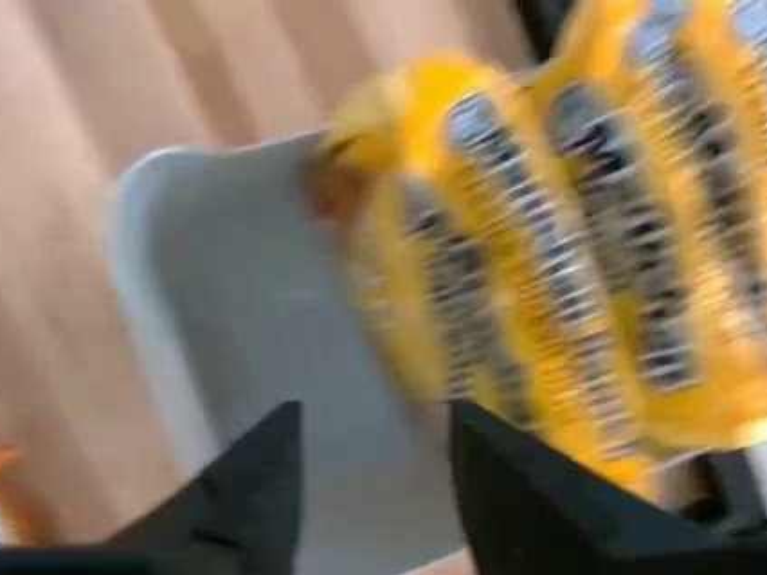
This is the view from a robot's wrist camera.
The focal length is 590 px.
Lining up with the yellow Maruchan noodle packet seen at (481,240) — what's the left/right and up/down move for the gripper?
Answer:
right 1.1 in, then up 0.9 in
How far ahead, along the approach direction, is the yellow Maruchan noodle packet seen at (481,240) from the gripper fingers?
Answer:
2.1 in
